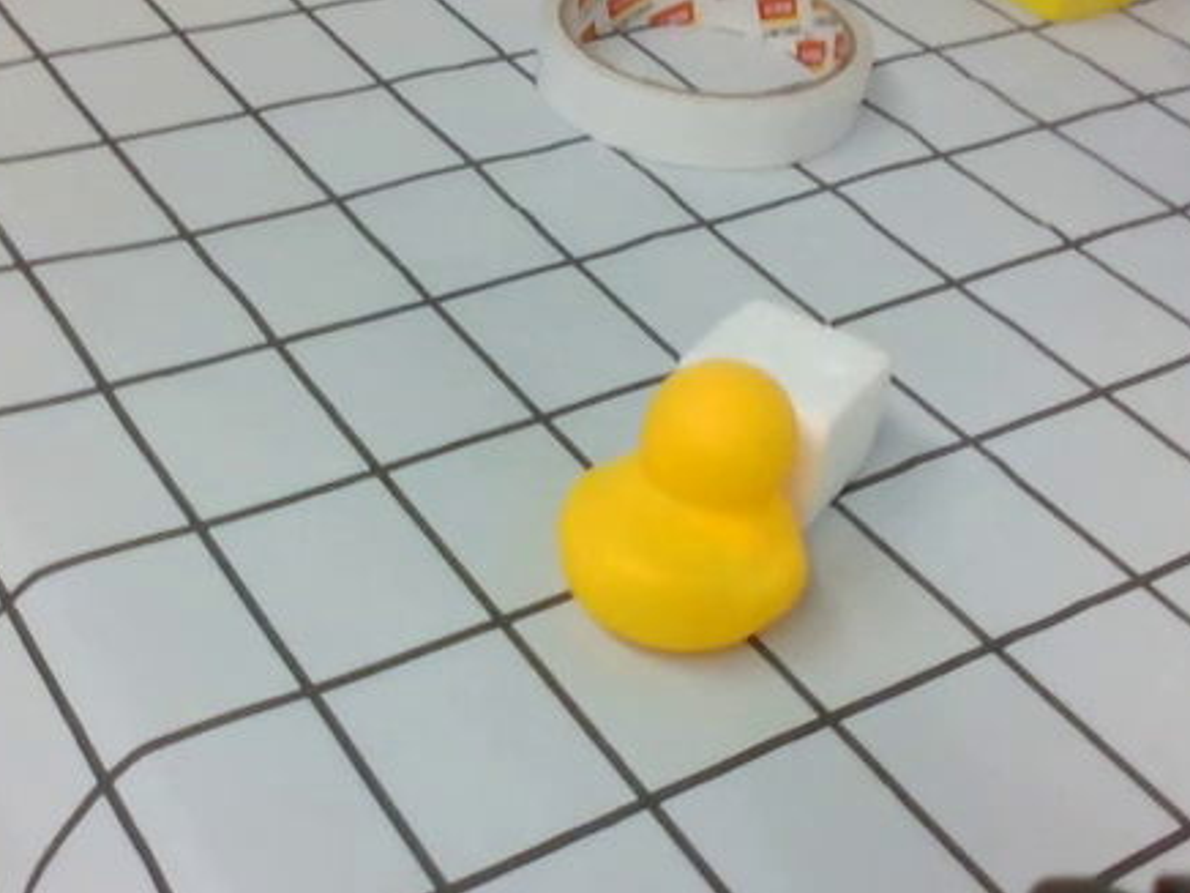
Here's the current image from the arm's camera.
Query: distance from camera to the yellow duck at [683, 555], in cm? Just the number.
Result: 29
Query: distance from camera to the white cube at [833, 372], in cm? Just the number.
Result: 32
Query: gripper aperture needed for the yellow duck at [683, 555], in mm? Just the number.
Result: 41
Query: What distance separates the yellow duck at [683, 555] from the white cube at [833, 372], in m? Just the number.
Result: 0.05
